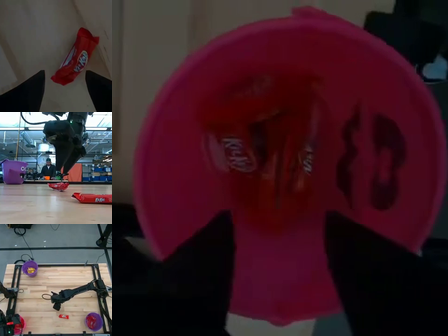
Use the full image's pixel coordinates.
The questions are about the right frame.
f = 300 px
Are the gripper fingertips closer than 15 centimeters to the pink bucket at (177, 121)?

Yes.

